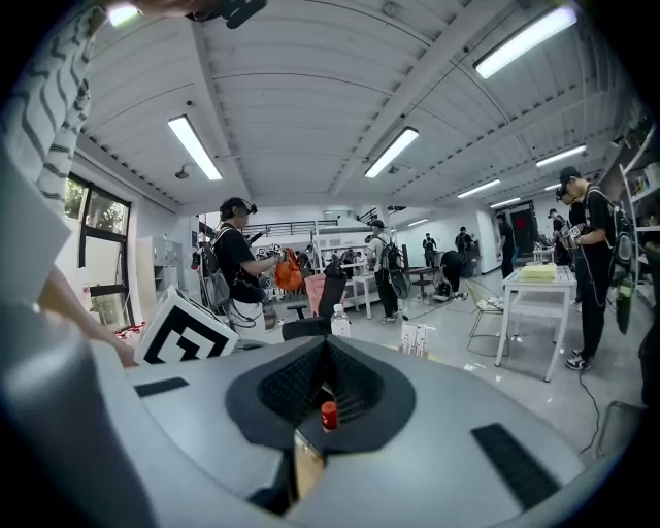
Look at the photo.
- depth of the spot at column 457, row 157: 85.8 inches
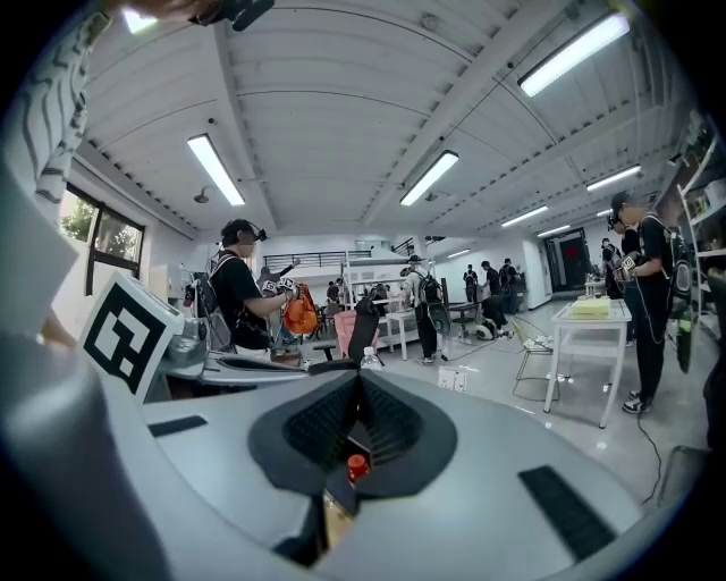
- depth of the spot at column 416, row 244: 161.3 inches
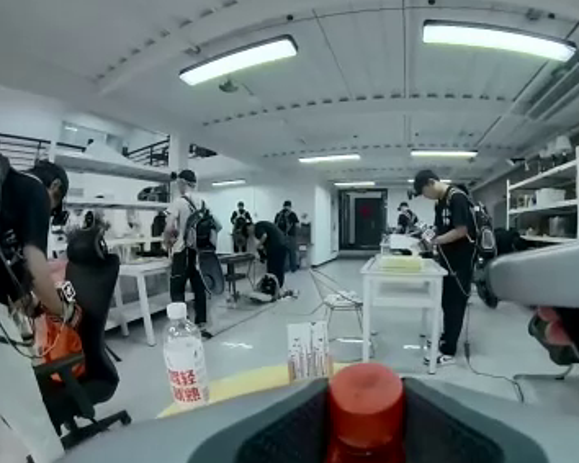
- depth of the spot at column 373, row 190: 194.0 inches
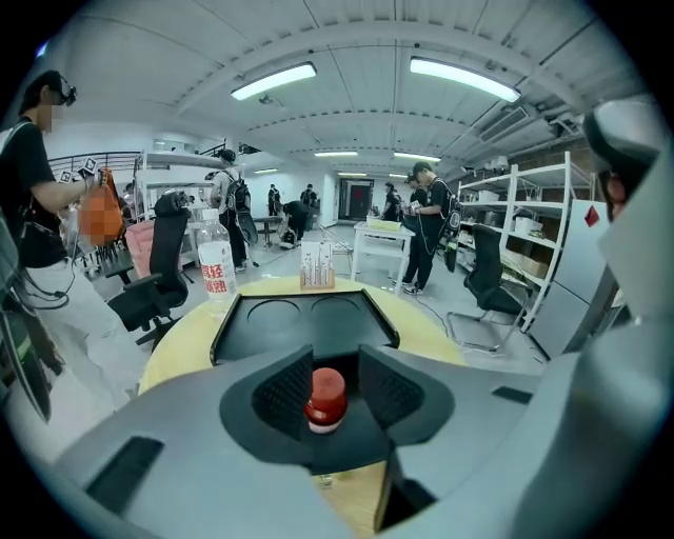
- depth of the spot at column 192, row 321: 10.7 inches
